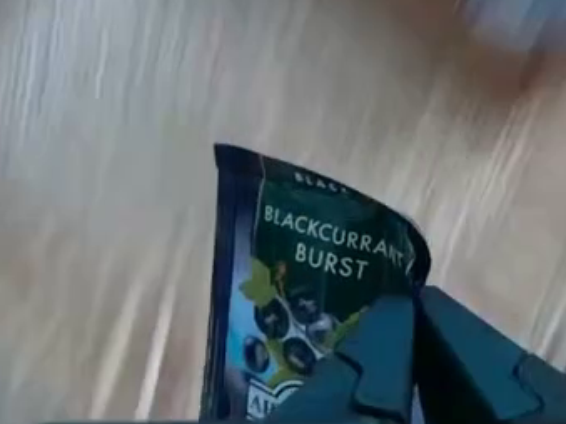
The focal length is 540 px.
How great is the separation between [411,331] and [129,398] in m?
0.150

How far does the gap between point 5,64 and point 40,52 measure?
0.052 ft

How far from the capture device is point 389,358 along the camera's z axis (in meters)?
0.071

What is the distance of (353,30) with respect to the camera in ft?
0.816

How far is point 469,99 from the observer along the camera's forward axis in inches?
8.96

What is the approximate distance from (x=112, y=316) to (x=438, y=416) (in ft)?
0.522

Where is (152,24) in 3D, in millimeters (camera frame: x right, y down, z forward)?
(-59, -88, 263)

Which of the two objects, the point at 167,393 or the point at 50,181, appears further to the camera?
the point at 50,181

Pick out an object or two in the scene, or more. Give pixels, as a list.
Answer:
- Blackcurrant Burst packet (301, 304)

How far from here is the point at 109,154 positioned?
0.240 metres

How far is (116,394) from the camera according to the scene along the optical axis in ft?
0.667

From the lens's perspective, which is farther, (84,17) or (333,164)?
(84,17)

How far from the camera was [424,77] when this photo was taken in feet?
0.769

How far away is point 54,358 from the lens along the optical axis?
0.690 ft

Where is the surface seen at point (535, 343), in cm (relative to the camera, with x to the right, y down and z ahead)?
(9.3, 4.8, 18.6)

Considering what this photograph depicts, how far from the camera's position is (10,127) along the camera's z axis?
24.9 cm
